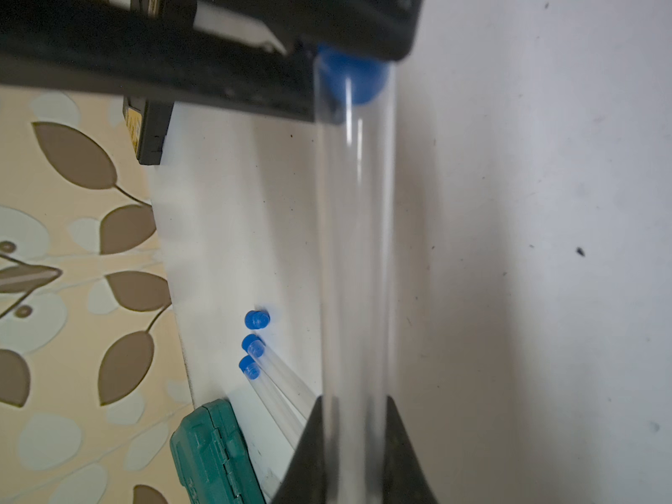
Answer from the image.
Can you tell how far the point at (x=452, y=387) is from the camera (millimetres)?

Along the camera's viewing axis, the point at (x=452, y=387) is 132 millimetres out.

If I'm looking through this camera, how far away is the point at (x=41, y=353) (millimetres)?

From the viewpoint of this photo, the point at (x=41, y=353) is 452 millimetres away.

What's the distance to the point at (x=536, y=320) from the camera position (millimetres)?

Along the camera's viewing axis, the point at (x=536, y=320) is 99 millimetres out.

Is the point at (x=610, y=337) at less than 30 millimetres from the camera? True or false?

false

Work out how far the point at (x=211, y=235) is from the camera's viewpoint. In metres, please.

The point at (x=211, y=235) sits 0.33 metres from the camera.

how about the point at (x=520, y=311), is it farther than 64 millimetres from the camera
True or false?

true

